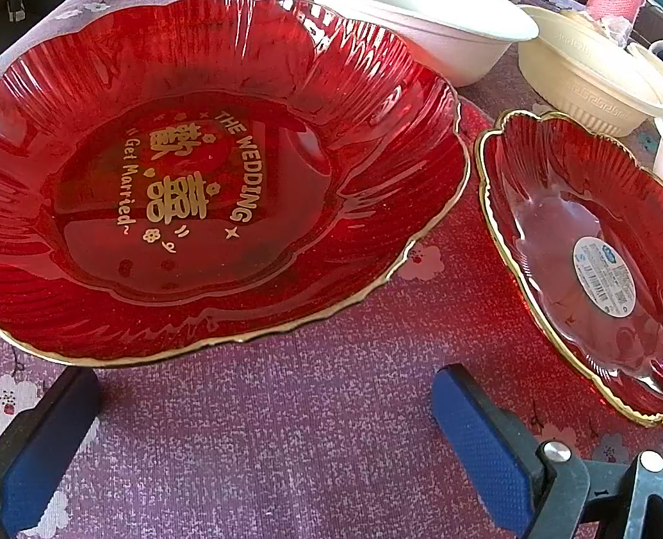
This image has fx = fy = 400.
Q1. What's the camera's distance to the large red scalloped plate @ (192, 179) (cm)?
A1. 15.0

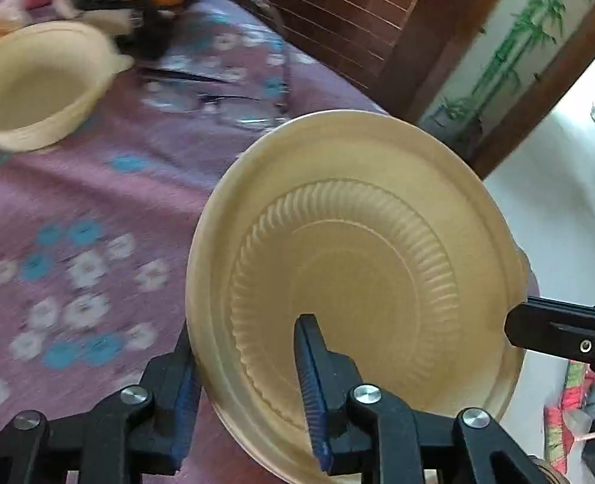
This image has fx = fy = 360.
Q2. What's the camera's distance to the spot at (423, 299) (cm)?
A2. 16.4

